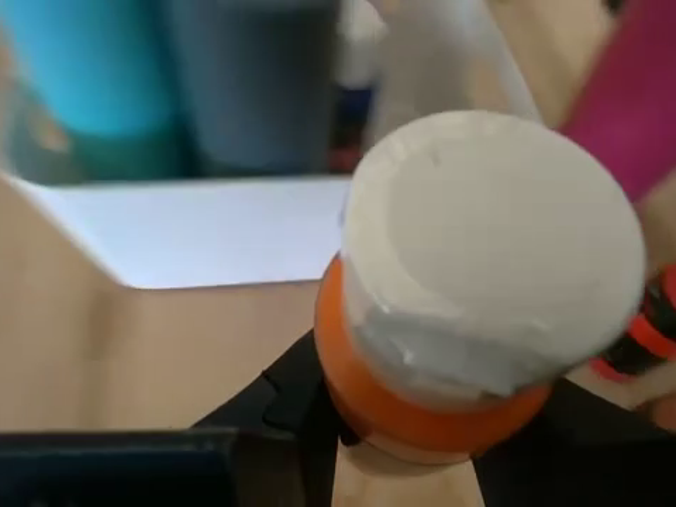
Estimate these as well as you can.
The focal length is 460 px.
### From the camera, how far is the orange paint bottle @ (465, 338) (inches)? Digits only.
2

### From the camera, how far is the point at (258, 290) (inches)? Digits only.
8

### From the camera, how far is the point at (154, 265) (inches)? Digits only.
7

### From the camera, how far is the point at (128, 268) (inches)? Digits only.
7

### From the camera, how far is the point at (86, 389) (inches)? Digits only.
7

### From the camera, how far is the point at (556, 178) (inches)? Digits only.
2

